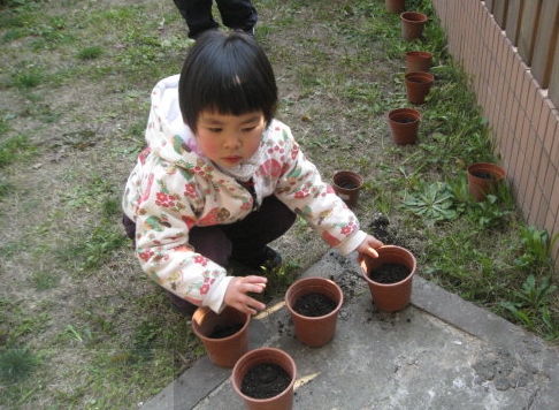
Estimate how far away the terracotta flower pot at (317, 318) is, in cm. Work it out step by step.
Endpoints: (314, 276), (314, 347)
True span ≈ 28.7 cm
Apparent span = 347 - 276 = 71 px
Focal length ≈ 530 px
Depth = focal length · true span / apparent span = 530 · 28.7 / 71 = 214.2 cm
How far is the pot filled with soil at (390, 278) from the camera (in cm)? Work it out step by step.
Endpoints: (387, 245), (387, 311)
True span ≈ 29.2 cm
Apparent span = 311 - 245 = 66 px
Depth = focal length · true span / apparent span = 530 · 29.2 / 66 = 234.5 cm
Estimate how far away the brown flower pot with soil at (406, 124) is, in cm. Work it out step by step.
Endpoints: (404, 107), (404, 145)
True span ≈ 24.5 cm
Apparent span = 145 - 107 = 38 px
Depth = focal length · true span / apparent span = 530 · 24.5 / 38 = 341.7 cm
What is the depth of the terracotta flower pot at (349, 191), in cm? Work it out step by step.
Endpoints: (350, 170), (350, 206)
True span ≈ 20.6 cm
Apparent span = 206 - 170 = 36 px
Depth = focal length · true span / apparent span = 530 · 20.6 / 36 = 303.3 cm
